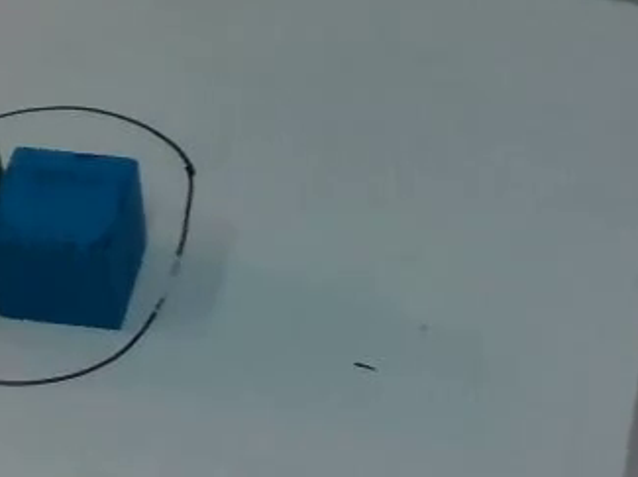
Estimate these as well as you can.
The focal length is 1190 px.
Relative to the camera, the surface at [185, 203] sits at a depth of 53.0 cm.
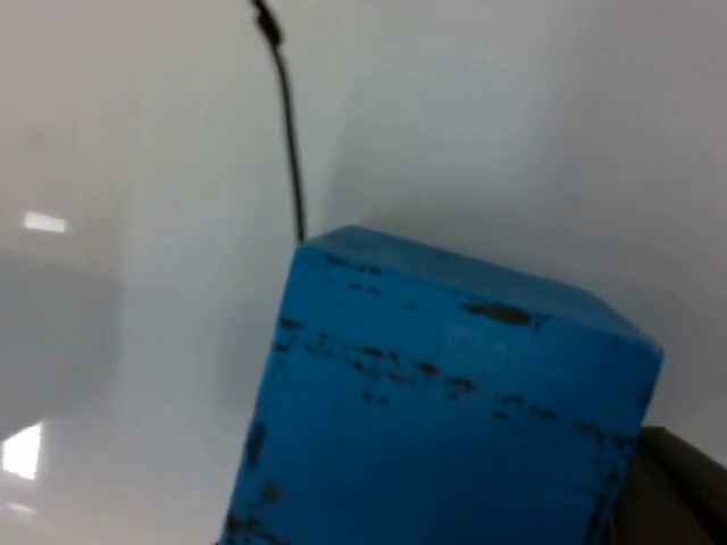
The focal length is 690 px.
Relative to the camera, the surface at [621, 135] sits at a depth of 13.7 cm.
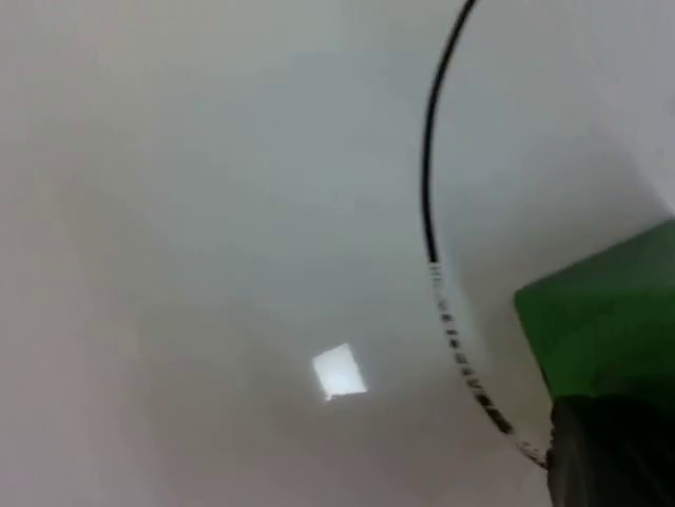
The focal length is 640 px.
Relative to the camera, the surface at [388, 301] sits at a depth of 14.3 cm.
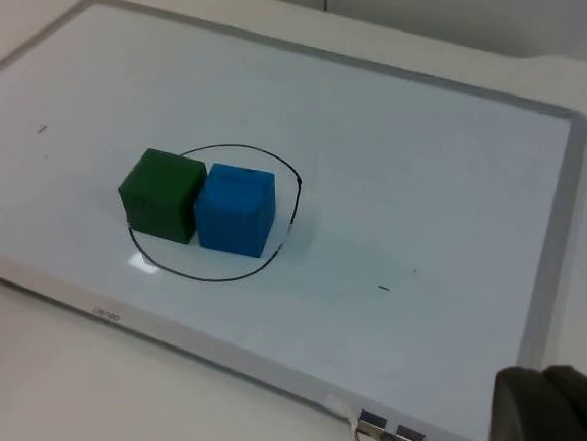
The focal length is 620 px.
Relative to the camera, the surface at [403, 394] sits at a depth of 41.2 cm.
